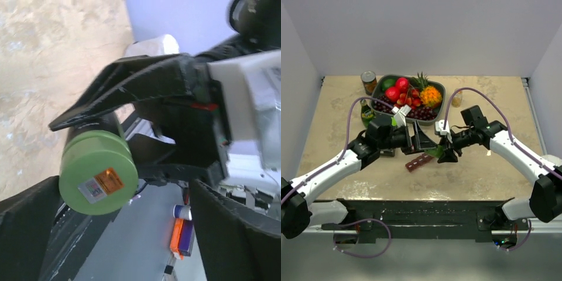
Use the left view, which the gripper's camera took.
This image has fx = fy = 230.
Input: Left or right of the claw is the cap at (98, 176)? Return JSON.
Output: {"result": "left"}
